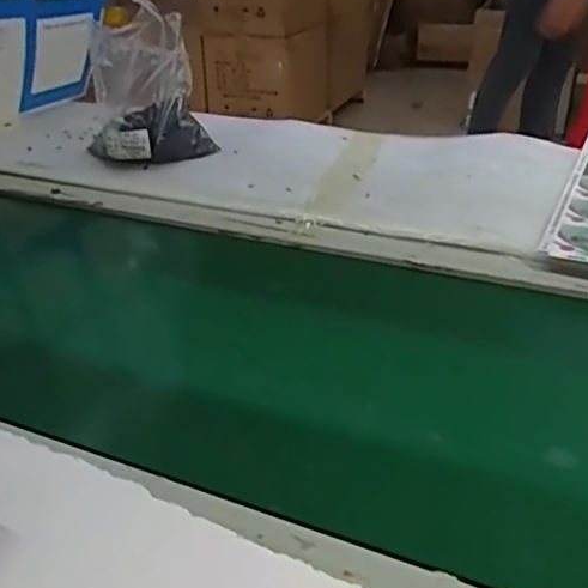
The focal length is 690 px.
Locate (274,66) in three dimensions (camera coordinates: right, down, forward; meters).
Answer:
(-0.066, -0.782, 2.351)

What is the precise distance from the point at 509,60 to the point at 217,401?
169.7 centimetres

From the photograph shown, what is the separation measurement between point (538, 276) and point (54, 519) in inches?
16.72

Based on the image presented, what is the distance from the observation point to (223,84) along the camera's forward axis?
8.368ft

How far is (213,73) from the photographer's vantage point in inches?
99.05

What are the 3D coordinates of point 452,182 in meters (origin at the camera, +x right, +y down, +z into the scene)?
(0.167, -0.118, 0.734)

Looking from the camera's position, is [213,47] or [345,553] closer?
[345,553]

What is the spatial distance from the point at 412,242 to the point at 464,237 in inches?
1.88

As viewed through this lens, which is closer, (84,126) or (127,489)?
(127,489)

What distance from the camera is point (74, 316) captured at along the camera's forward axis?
0.968 meters

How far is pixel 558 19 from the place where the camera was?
1924mm

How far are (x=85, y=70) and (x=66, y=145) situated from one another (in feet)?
0.633

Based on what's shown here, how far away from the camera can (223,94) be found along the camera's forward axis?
257.2 centimetres

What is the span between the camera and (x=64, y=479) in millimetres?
391

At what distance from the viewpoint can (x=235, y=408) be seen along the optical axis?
0.790 metres

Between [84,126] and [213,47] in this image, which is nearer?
[84,126]

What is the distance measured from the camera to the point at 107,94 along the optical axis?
78.7 cm

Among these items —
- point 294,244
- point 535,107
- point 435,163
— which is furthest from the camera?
point 535,107

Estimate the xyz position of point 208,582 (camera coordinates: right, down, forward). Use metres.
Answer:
(-0.042, 0.142, 0.343)

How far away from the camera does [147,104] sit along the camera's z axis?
80.1 cm

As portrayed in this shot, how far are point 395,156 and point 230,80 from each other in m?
1.869

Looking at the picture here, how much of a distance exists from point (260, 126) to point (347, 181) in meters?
0.204

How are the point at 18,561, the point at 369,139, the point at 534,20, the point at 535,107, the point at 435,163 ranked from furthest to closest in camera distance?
the point at 535,107
the point at 534,20
the point at 369,139
the point at 435,163
the point at 18,561
